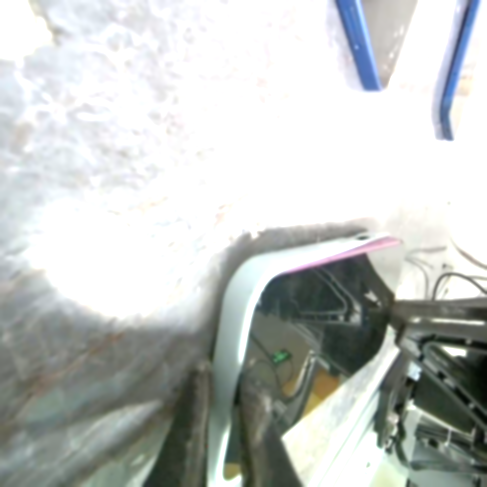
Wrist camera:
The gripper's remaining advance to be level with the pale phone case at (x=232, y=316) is 0.8 cm.
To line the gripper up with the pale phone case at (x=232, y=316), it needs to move 0.5 cm to the right.
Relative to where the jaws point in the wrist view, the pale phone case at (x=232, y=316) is 1.8 cm up.
